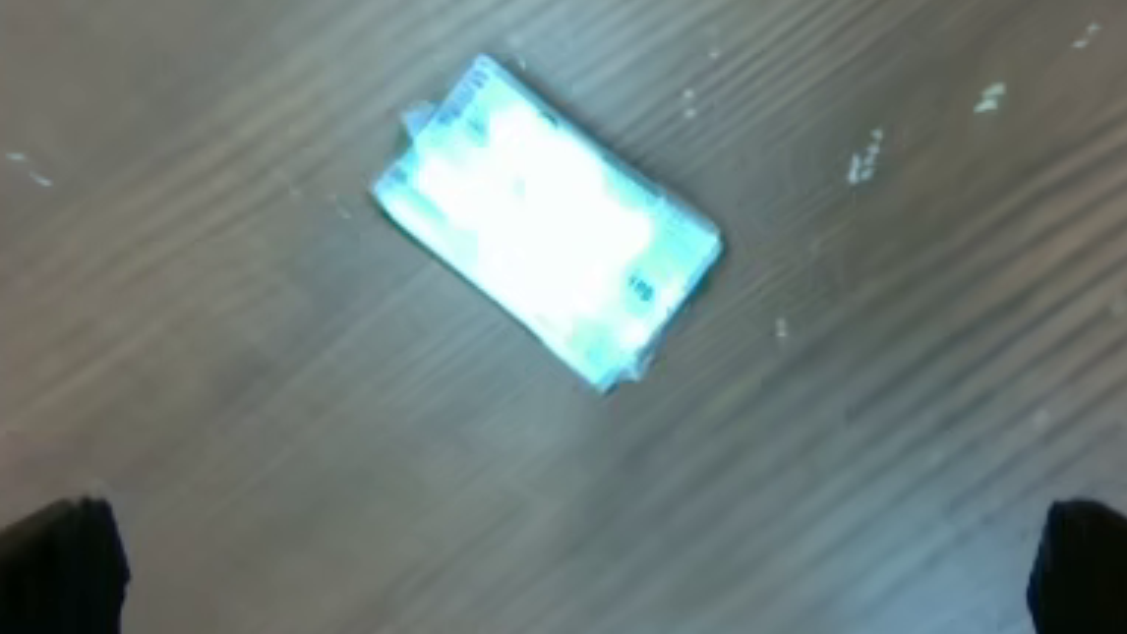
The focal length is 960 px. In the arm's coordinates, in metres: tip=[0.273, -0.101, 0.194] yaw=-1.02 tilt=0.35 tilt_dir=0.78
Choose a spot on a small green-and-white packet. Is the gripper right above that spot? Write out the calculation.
Small green-and-white packet: at (547, 228)
Spot straight below the gripper: (618, 277)
Error right in the picture: about -0.020 m
Error up in the picture: about 0.013 m
Picture right, in the arm's axes = (cos(yaw), sin(yaw)) = (cos(-1.02), sin(-1.02)) = (0.523, -0.852)
Picture up, in the arm's axes = (-sin(yaw), cos(yaw)) = (0.852, 0.523)
Move = error right * picture right + error up * picture up = -0.020 * (0.523, -0.852) + 0.013 * (0.852, 0.523) = (0.001, 0.024) m
Goal = tip + move = (0.273, -0.101) + (0.001, 0.024) = (0.274, -0.077) m
Distance to move = sqrt(0.001^2 + 0.024^2) = 0.024 m
Lined up (within 0.02 m)? 0.024 >= 0.02, so no
